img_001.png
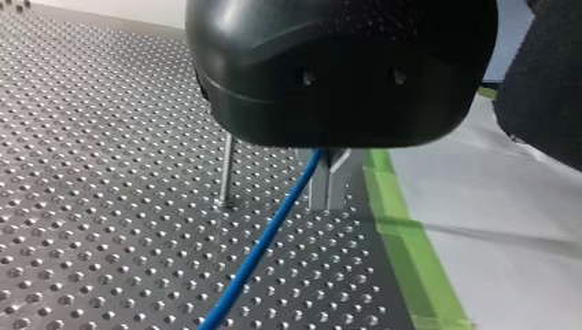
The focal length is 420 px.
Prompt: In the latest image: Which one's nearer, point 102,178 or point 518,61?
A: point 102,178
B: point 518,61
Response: A

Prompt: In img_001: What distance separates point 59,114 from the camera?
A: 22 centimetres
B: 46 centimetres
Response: B

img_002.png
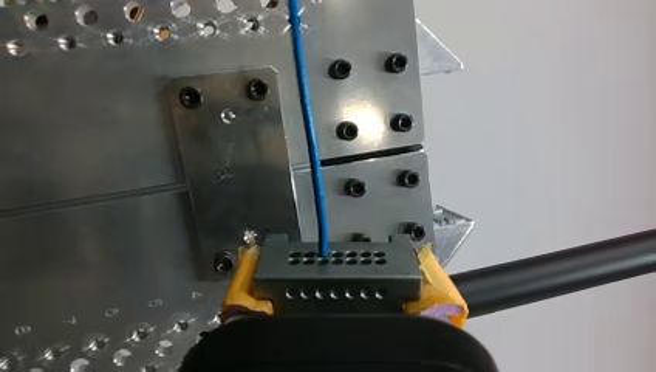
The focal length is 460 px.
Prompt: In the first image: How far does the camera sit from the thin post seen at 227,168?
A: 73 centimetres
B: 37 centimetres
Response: B

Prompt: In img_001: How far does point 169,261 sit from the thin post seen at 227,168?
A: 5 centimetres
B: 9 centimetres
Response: B

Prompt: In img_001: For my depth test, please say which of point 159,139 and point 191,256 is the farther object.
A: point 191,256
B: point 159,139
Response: B

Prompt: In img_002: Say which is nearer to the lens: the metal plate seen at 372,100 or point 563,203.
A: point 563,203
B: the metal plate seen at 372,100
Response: B

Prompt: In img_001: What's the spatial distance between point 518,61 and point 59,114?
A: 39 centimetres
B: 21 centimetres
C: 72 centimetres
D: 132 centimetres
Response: C

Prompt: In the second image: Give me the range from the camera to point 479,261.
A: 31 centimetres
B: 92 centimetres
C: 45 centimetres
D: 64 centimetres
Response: A

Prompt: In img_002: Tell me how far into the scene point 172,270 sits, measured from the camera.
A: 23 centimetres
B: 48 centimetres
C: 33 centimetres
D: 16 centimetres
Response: A

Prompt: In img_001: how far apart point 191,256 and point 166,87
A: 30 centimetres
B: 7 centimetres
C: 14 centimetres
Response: A

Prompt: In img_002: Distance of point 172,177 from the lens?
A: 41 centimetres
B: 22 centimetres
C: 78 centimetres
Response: B

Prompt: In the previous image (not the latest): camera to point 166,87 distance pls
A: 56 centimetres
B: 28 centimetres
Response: A

